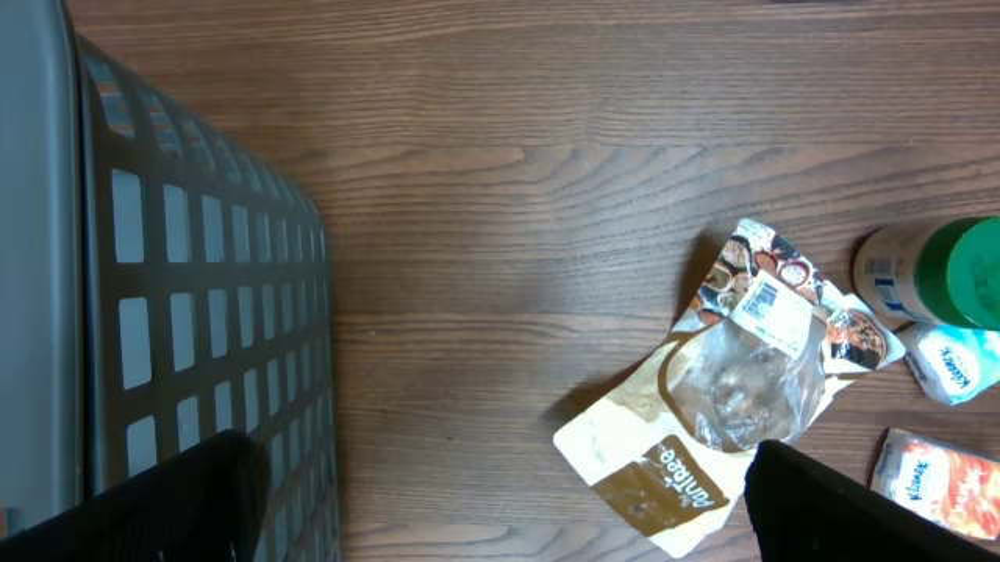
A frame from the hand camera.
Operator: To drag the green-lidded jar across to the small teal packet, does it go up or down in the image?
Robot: down
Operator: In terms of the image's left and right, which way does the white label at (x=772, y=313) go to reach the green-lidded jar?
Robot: right
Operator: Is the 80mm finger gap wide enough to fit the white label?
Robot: yes
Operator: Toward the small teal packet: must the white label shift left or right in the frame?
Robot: right
